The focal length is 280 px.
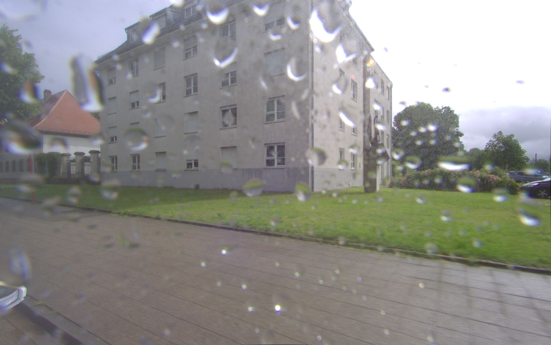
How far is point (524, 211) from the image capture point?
970 centimetres

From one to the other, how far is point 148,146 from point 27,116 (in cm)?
1019

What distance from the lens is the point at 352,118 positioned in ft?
74.7

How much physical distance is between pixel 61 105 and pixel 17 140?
8753mm

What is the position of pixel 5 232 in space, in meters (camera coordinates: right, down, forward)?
(-6.88, 1.34, 7.17)

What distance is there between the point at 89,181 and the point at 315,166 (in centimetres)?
2589

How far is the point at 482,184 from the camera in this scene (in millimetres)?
19039

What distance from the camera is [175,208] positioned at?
405 inches

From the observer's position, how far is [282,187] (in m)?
16.9

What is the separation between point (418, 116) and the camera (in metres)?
66.5

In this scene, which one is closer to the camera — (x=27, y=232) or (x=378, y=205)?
(x=27, y=232)

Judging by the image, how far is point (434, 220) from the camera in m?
7.45

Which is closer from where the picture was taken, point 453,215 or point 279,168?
point 453,215

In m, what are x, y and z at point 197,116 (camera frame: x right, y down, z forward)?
(-5.85, -4.37, 21.08)

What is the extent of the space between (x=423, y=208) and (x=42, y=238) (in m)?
11.2

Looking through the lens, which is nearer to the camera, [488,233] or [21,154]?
[488,233]

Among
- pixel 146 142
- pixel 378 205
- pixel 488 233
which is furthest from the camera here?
pixel 146 142

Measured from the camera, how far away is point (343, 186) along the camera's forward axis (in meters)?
20.5

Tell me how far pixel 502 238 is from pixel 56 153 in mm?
43420

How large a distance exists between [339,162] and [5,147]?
54637mm

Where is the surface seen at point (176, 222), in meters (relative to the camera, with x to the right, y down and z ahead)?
(-2.84, 1.24, 8.06)

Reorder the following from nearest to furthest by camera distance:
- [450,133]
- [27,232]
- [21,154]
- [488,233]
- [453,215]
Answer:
[488,233] → [27,232] → [453,215] → [21,154] → [450,133]

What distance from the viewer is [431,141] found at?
2491 inches
